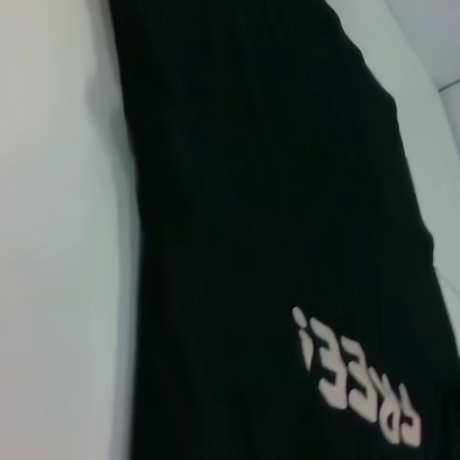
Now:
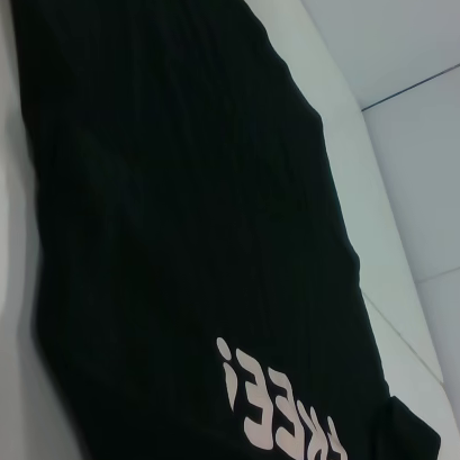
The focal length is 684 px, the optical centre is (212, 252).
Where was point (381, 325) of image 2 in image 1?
[457, 303]
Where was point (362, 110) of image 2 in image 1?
[439, 91]
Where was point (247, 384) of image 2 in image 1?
[322, 349]
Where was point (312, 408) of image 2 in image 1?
[384, 375]
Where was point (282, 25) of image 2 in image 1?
[355, 10]
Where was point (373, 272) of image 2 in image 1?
[449, 252]
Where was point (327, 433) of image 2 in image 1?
[400, 398]
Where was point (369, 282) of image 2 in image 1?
[444, 262]
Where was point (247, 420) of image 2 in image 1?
[322, 381]
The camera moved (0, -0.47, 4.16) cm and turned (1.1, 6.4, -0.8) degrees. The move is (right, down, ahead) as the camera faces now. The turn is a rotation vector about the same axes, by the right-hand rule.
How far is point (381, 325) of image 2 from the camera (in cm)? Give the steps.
Same point in image 1: (457, 303)
Lens distortion: small
Corrected for the turn = (457, 303) rotated by (-1.1, -6.4, 0.8) degrees = (373, 317)
Parallax in x = 373 - 381 = -8 px, too small to triangulate
Depth ≈ 77.8 cm
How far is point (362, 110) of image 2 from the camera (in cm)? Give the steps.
Same point in image 1: (439, 91)
Lens distortion: small
Corrected for the turn = (439, 91) rotated by (-1.1, -6.4, 0.8) degrees = (358, 112)
Parallax in x = 358 - 362 = -4 px, too small to triangulate
Depth ≈ 132.6 cm
